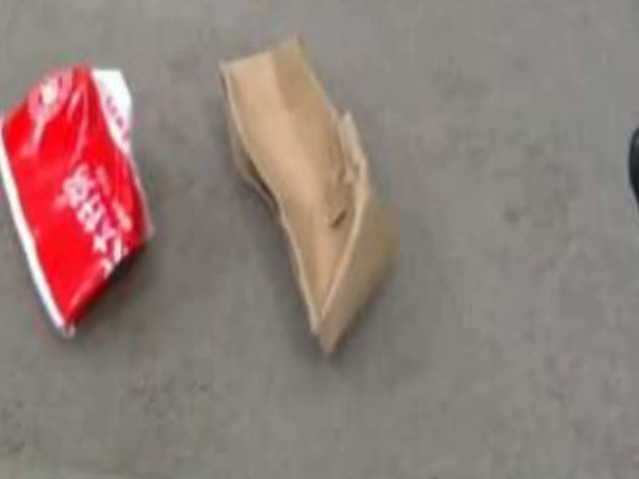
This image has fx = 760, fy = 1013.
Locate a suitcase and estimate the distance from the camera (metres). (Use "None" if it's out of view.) None
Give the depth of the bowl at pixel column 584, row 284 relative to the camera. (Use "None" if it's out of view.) None
Find any bag and give the pixel. (Use "None" if it's out of view.) column 305, row 189
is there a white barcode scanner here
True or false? false
